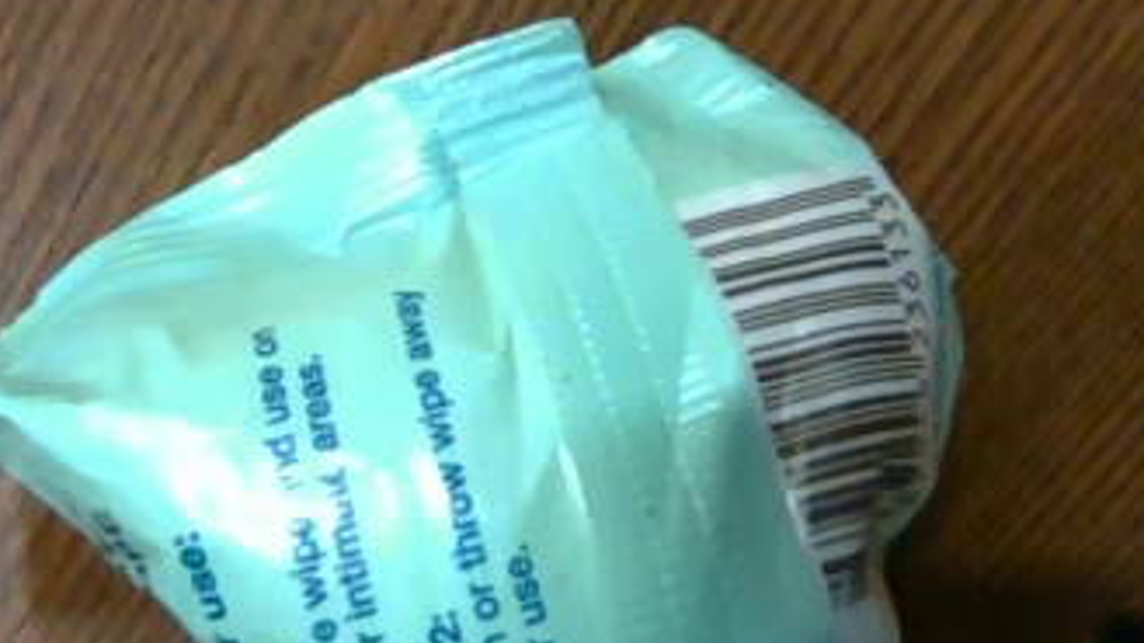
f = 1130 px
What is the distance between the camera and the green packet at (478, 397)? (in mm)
62 millimeters

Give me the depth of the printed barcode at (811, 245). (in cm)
7.0 centimeters

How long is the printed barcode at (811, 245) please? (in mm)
22 millimeters

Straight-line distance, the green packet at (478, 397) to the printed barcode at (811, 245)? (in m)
0.023 meters

